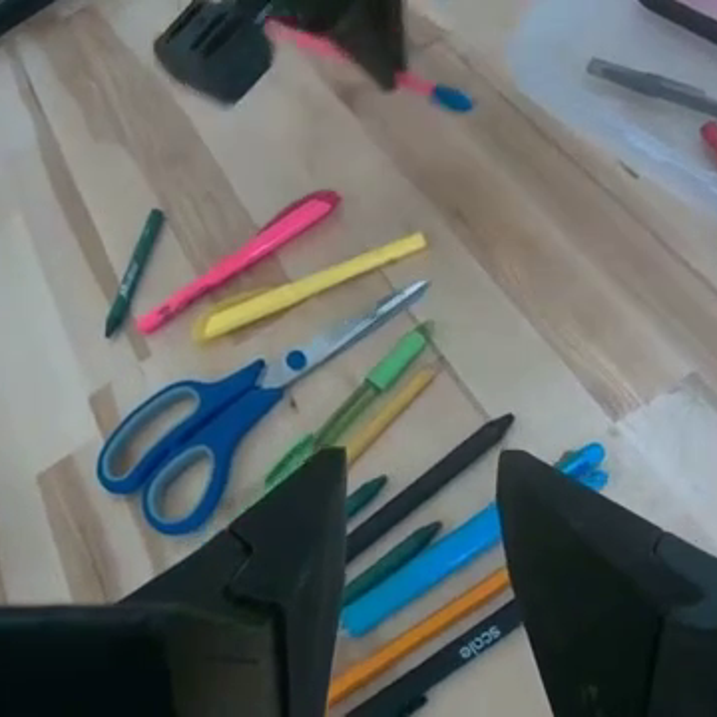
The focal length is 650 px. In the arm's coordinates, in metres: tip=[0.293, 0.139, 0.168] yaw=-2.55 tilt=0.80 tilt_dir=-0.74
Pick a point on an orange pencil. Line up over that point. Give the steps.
Orange pencil: at (490, 586)
Where the gripper would land: (494, 580)
Error right in the picture ≈ -0.002 m
Error up in the picture ≈ -0.002 m
Picture right, in the arm's axes = (cos(yaw), sin(yaw)) = (cos(-2.55), sin(-2.55)) = (-0.830, -0.558)
Picture up, in the arm's axes = (-sin(yaw), cos(yaw)) = (0.558, -0.830)
Move = error right × picture right + error up × picture up = -0.002 × (-0.830, -0.558) + (-0.002) × (0.558, -0.830) = (0.001, 0.003) m
Target = tip + move = (0.293, 0.139) + (0.001, 0.003) = (0.294, 0.142) m
Length of the move = √(0.001² + 0.003²) = 0.003 m
Lined up to begin with (within 0.02 m)? 0.003 < 0.02, so yes
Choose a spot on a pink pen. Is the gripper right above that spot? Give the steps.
Pink pen: at (309, 210)
Where the gripper would land: (494, 580)
Error right in the picture ≈ -0.089 m
Error up in the picture ≈ 0.206 m
Picture right, in the arm's axes = (cos(yaw), sin(yaw)) = (cos(-2.55), sin(-2.55)) = (-0.830, -0.558)
Picture up, in the arm's axes = (-sin(yaw), cos(yaw)) = (0.558, -0.830)
Move = error right × picture right + error up × picture up = -0.089 × (-0.830, -0.558) + 0.206 × (0.558, -0.830) = (0.189, -0.121) m
Target = tip + move = (0.293, 0.139) + (0.189, -0.121) = (0.482, 0.018) m
Length of the move = √(0.189² + (-0.121)²) = 0.224 m
Lined up (within 0.02 m)? 0.224 ≥ 0.02, so no
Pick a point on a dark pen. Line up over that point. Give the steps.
Dark pen: at (154, 222)
Where the gripper would land: (494, 580)
Error right in the picture ≈ -0.193 m
Error up in the picture ≈ 0.219 m
Picture right, in the arm's axes = (cos(yaw), sin(yaw)) = (cos(-2.55), sin(-2.55)) = (-0.830, -0.558)
Picture up, in the arm's axes = (-sin(yaw), cos(yaw)) = (0.558, -0.830)
Move = error right × picture right + error up × picture up = -0.193 × (-0.830, -0.558) + 0.219 × (0.558, -0.830) = (0.282, -0.074) m
Target = tip + move = (0.293, 0.139) + (0.282, -0.074) = (0.575, 0.065) m
Length of the move = √(0.282² + (-0.074)²) = 0.292 m
Lined up to begin with (within 0.02 m)? 0.292 ≥ 0.02, so no
